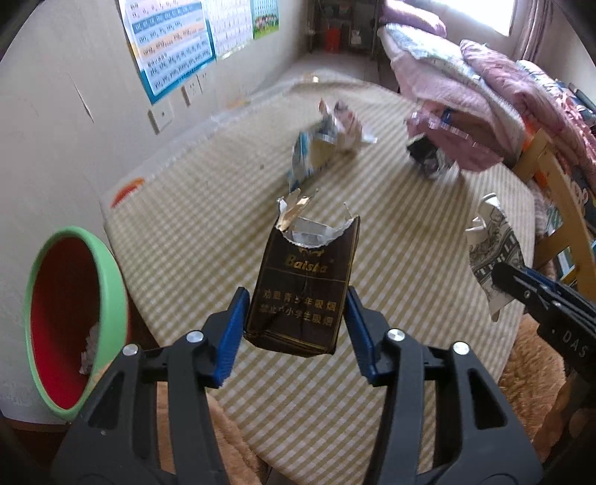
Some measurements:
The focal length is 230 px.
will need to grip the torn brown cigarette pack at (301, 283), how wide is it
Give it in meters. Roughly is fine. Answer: I'd put it at 0.04 m.
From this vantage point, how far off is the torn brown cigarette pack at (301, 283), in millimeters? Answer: Close to 110 mm.
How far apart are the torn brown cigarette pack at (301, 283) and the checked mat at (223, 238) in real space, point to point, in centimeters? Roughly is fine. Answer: Just about 13 cm.
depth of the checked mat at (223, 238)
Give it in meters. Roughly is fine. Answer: About 0.21 m from the camera.
